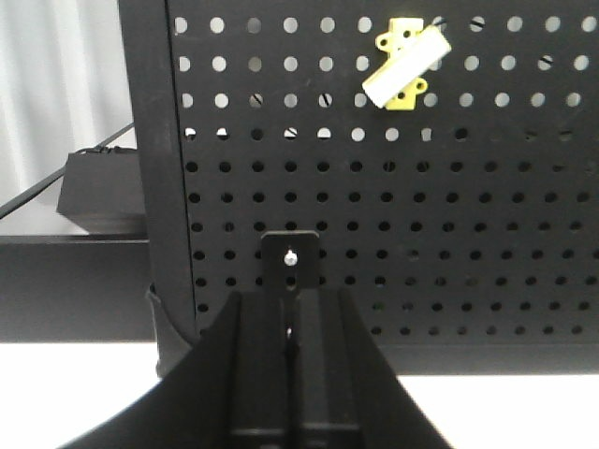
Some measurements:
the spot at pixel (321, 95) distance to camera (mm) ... 213
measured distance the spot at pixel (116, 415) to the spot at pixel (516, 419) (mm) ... 251
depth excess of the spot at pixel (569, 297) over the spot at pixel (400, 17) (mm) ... 51
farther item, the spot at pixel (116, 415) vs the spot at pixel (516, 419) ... spot at pixel (516, 419)
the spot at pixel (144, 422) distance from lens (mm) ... 63
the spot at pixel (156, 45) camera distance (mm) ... 201
